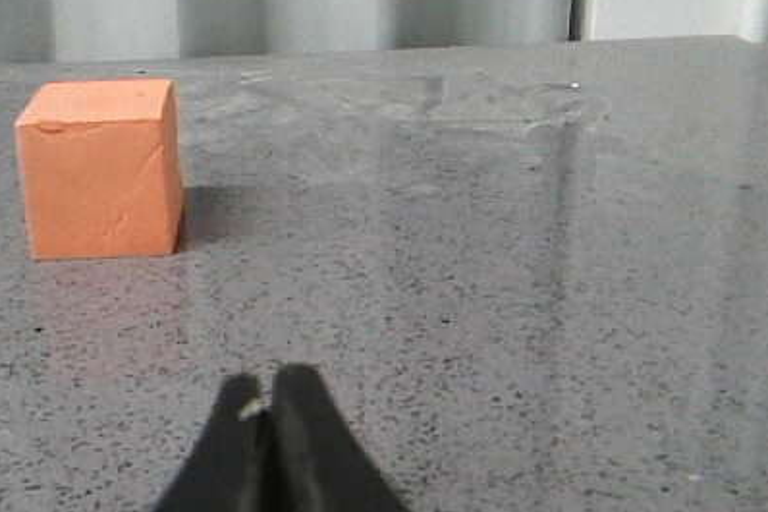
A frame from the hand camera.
The real-world width of the orange cube is close to 2.6 inches.
